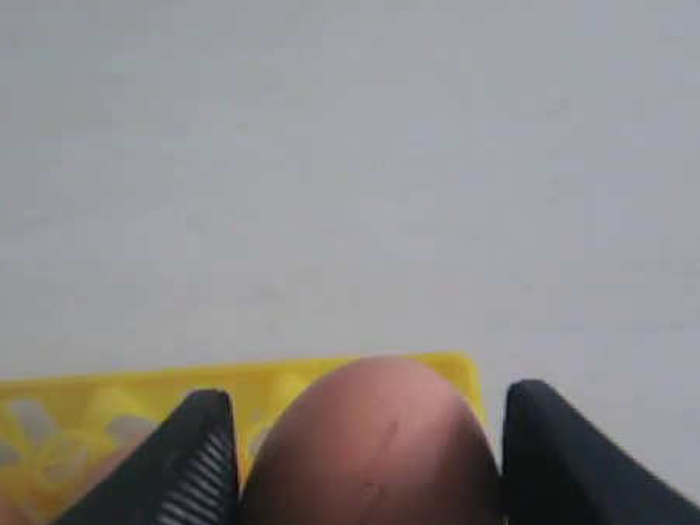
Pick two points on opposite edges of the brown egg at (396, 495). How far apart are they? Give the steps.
True span ≈ 3.7 cm
Endpoints: (242, 495), (499, 495)
Span in the image = 499 − 242 = 257 px
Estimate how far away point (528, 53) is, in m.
0.302
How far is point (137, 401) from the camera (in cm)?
19.8
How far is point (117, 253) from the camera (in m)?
0.262
